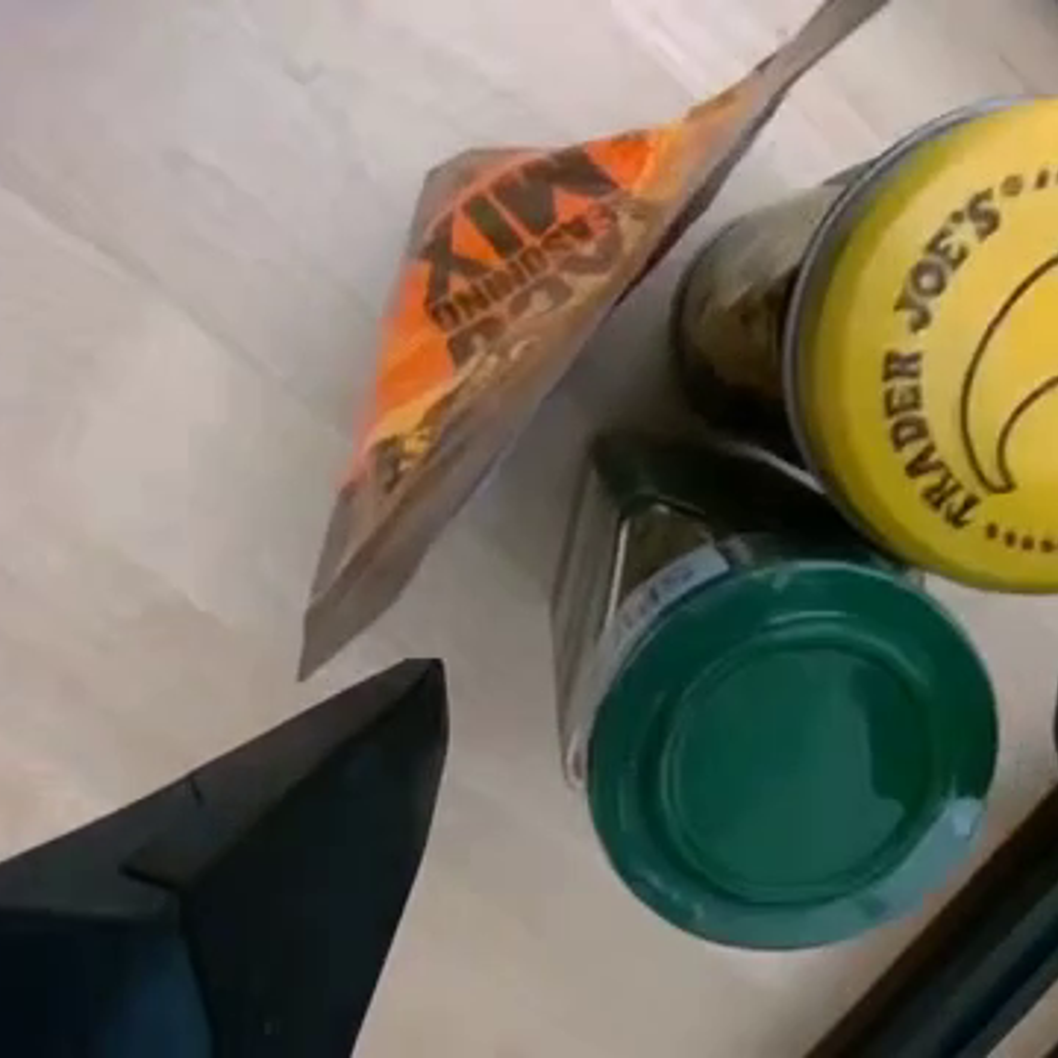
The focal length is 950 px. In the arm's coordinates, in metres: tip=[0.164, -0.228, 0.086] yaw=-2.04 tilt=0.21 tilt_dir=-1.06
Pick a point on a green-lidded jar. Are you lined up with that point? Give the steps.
Green-lidded jar: pixel (792, 747)
Going straight down, the gripper lands at: (754, 695)
Gap right in the image ≈ 0.000 m
Gap up in the image ≈ 0.000 m
Image right, in the arm's axes = (cos(yaw), sin(yaw)) = (cos(-2.04), sin(-2.04)) = (-0.452, -0.892)
Image up, in the arm's axes = (-sin(yaw), cos(yaw)) = (0.892, -0.452)
Move = gap right × image right + gap up × image up = 0.000 × (-0.452, -0.892) + 0.000 × (0.892, -0.452) = (0.000, 0.000) m
Target = tip + move = (0.164, -0.228) + (0.000, 0.000) = (0.164, -0.228) m
Length of the move = √(0.000² + 0.000²) = 0.000 m
Lined up (within 0.02 m)? 0.000 < 0.02, so yes
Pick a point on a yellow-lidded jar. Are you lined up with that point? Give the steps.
Yellow-lidded jar: pixel (1044, 295)
Going straight down, the gripper lands at: (754, 695)
Gap right in the image ≈ 0.023 m
Gap up in the image ≈ 0.044 m
Image right, in the arm's axes = (cos(yaw), sin(yaw)) = (cos(-2.04), sin(-2.04)) = (-0.452, -0.892)
Image up, in the arm's axes = (-sin(yaw), cos(yaw)) = (0.892, -0.452)
Move = gap right × image right + gap up × image up = 0.023 × (-0.452, -0.892) + 0.044 × (0.892, -0.452) = (0.029, -0.040) m
Target = tip + move = (0.164, -0.228) + (0.029, -0.040) = (0.193, -0.268) m
Length of the move = √(0.029² + (-0.040)²) = 0.049 m
Lined up (within 0.02 m)? 0.049 ≥ 0.02, so no
